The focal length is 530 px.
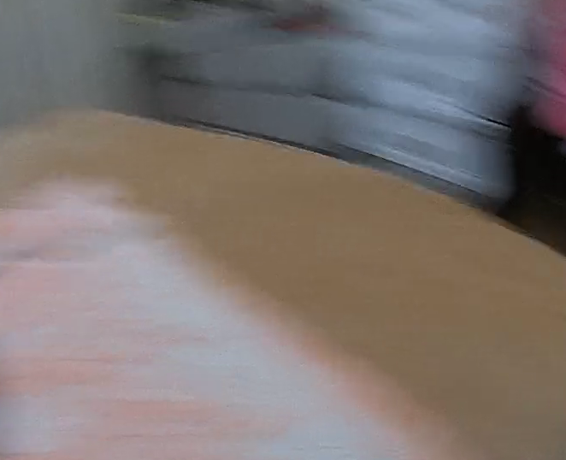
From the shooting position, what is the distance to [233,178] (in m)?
0.689

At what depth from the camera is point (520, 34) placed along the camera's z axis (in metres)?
1.062

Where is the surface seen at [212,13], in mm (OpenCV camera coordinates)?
(-333, -997, 2240)

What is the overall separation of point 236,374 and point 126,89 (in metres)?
2.911

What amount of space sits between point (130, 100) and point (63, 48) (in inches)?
20.80

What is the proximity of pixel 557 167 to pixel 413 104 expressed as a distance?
536 mm

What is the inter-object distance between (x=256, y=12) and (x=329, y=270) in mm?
2124

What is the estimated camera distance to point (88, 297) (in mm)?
455

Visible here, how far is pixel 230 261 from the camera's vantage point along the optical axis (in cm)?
47.2

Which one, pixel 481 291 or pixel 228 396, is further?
pixel 481 291

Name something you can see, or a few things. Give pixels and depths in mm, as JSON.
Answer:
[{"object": "table", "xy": [388, 247], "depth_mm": 447}]

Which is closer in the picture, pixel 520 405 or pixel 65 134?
pixel 520 405

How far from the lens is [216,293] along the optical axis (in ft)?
1.386

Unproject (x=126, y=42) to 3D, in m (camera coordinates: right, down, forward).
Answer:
(-0.908, -1.120, 2.839)

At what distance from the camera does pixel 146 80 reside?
2980 millimetres

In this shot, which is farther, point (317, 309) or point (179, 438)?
point (317, 309)

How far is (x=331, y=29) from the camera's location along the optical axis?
164.6 centimetres

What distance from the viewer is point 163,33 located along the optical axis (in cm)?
268.7
